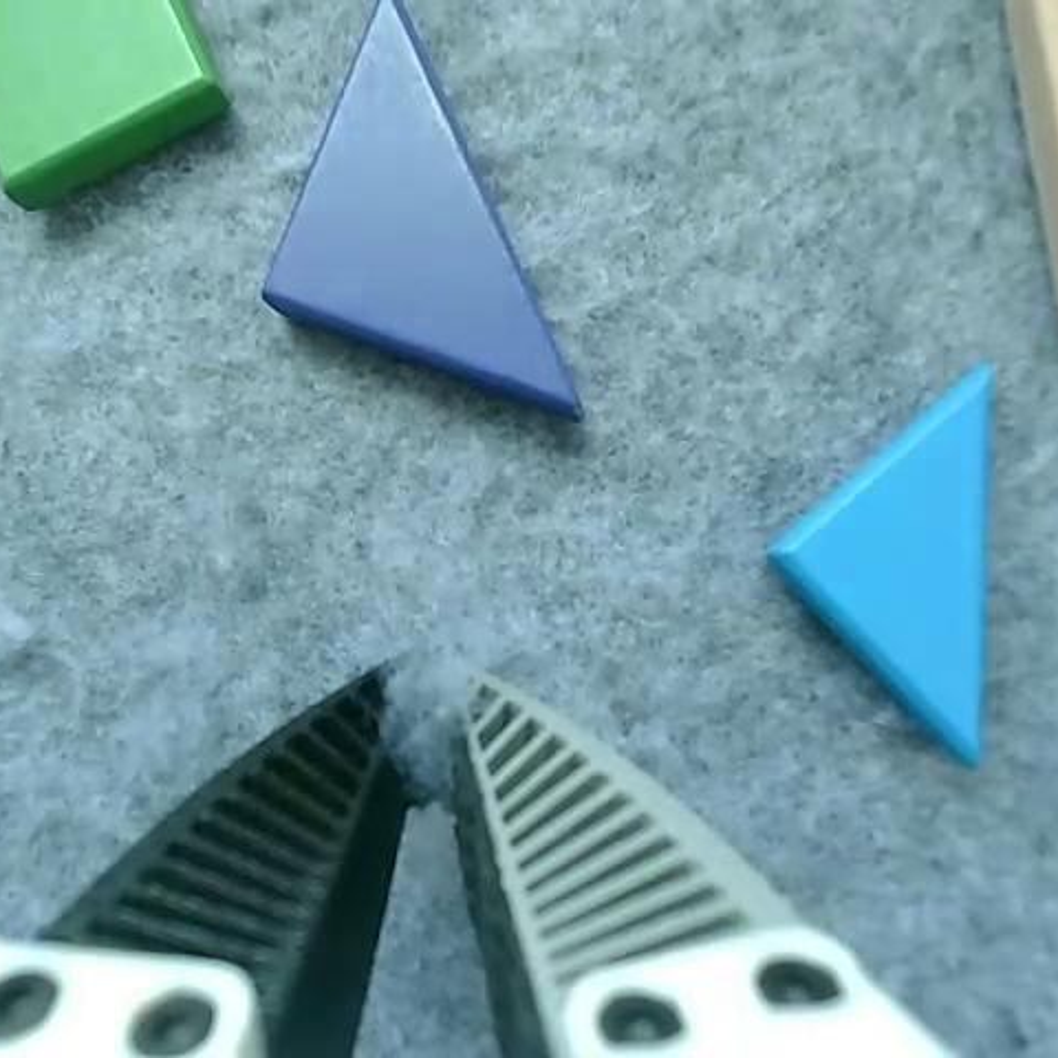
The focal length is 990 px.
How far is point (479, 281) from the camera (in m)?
0.129
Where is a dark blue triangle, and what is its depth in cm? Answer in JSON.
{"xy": [413, 232], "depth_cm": 13.1}
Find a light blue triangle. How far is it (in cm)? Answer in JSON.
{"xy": [909, 565], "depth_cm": 11.7}
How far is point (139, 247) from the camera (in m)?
0.147
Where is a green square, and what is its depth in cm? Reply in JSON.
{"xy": [82, 87], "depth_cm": 14.2}
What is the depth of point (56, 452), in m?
0.147
